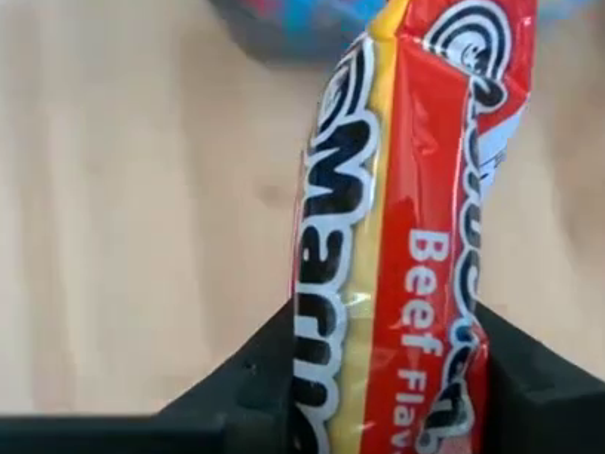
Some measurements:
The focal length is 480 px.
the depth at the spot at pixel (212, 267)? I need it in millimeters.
308mm

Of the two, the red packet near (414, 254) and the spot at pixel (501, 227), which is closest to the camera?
the red packet near (414, 254)

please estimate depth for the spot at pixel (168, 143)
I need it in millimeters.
323mm

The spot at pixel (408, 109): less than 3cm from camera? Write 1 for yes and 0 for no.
0

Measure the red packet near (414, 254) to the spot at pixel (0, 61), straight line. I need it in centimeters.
38.0cm

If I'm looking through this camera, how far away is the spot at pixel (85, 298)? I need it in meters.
0.312m

